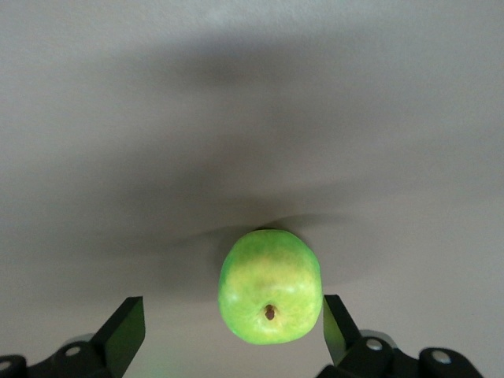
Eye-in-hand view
> More than 4 centimetres wide: is that true of the apple? (yes/no)
yes
